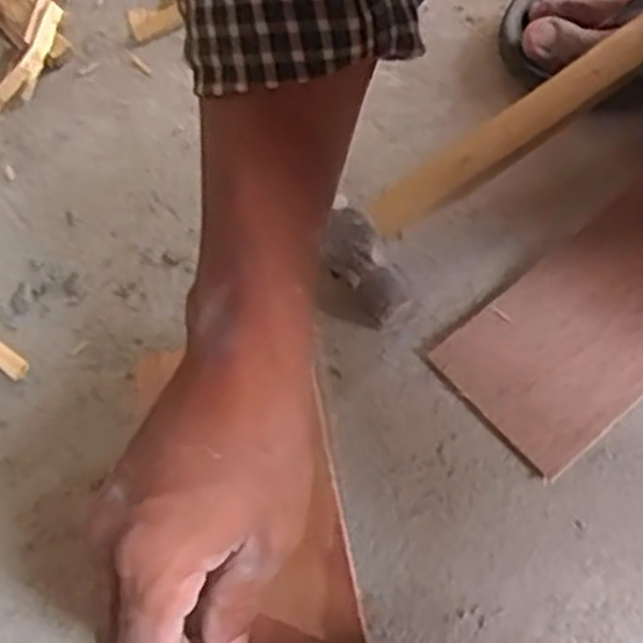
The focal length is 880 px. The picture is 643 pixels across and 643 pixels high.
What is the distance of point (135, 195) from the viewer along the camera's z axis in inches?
21.57

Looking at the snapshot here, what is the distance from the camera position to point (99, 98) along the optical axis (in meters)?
0.59

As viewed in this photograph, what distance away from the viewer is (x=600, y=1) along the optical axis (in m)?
0.52

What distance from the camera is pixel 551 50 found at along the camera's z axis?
0.52 metres

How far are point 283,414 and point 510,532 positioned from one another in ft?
0.51

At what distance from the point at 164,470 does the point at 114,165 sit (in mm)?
290

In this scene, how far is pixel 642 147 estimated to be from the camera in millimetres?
507

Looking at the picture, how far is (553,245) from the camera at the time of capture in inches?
19.40

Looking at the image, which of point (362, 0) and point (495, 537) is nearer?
point (362, 0)

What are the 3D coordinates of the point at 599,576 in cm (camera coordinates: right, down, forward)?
(13.4, 12.3, 41.1)

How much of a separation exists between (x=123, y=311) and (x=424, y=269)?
0.561ft

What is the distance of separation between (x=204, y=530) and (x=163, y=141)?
31.5cm

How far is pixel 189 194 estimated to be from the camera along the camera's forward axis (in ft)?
1.79

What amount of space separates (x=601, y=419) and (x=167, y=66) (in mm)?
361

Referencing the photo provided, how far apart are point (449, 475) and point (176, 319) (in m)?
0.18

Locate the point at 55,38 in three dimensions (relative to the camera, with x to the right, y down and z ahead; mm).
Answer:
(-171, -184, 599)

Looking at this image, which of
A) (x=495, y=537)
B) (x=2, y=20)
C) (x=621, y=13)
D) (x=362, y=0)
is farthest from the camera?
(x=2, y=20)

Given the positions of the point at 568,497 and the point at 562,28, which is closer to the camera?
the point at 568,497

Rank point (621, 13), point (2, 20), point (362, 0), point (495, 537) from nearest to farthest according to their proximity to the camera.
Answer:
point (362, 0) < point (495, 537) < point (621, 13) < point (2, 20)

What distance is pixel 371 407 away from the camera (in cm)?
46.7

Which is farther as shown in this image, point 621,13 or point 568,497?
point 621,13

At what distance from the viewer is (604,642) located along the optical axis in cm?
39.8

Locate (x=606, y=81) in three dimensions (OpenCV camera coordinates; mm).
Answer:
(159, -133, 477)
